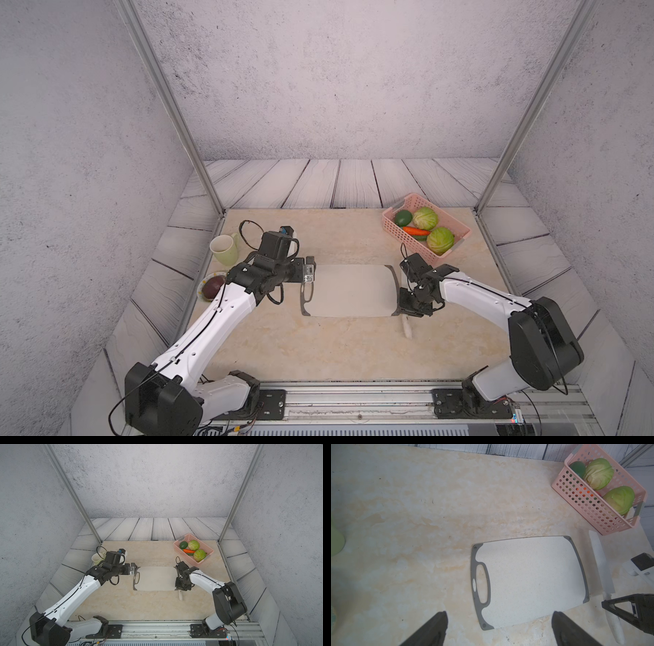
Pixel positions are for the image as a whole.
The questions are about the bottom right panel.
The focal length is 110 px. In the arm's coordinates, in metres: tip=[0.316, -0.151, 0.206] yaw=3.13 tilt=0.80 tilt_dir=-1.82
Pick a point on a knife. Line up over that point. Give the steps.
Knife: at (601, 562)
Going straight down, the gripper lands at: (476, 595)
Offset right in the picture: about 0.353 m
Offset up in the picture: about 0.077 m
Picture right, in the arm's axes = (cos(yaw), sin(yaw)) = (cos(3.13), sin(3.13)) = (-1.000, 0.012)
Picture up, in the arm's axes = (-sin(yaw), cos(yaw)) = (-0.012, -1.000)
Move = offset right * picture right + offset up * picture up = 0.353 * (-1.000, 0.012) + 0.077 * (-0.012, -1.000) = (-0.354, -0.073) m
Target = tip + move = (0.316, -0.151) + (-0.354, -0.073) = (-0.038, -0.224) m
Length of the move = sqrt((-0.354)^2 + (-0.073)^2) = 0.361 m
Already lined up (within 0.02 m)? 0.361 >= 0.02, so no
